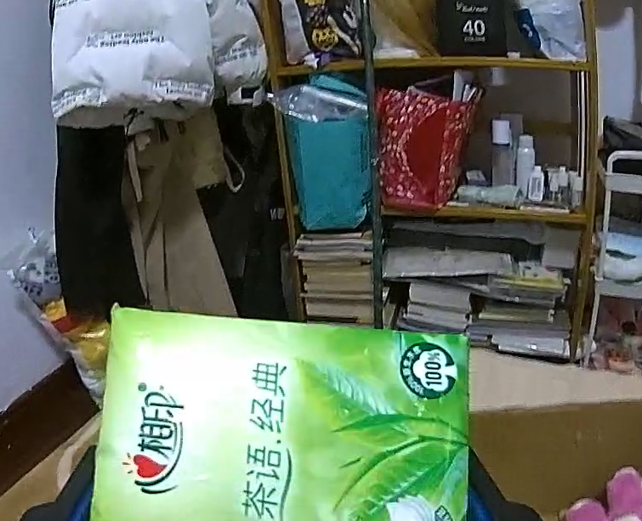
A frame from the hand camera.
(1) What depth would a depth sensor at the camera report for pixel x=109, y=85 in inches? Roughly is fine.
Solution: 31 inches.
(2) What's the range from the camera to pixel x=427, y=499 in inches? Roughly is fine.
Solution: 3 inches.
(3) Pixel x=48, y=410 is how far from the camera in inches? Roughly is fine.
Solution: 48 inches.
(4) what depth is the green tissue pack at x=280, y=455 at
Use inches. Roughly is fine.
Solution: 3 inches.
(5) Please tell me the depth of pixel x=463, y=83 as seen from the camera. Use inches. Roughly is fine.
Solution: 40 inches.
(6) Where along the depth axis is pixel x=76, y=155, counting from the camera in inches? Roughly is fine.
Solution: 40 inches.
(7) I want to know how far the green tissue pack at x=280, y=455 is from pixel x=48, y=410. Use inches. Roughly is fine.
Solution: 54 inches.
(8) Tell me how far into the scene pixel x=37, y=185 sits, measured from the camera. Use inches. Roughly is fine.
Solution: 46 inches.
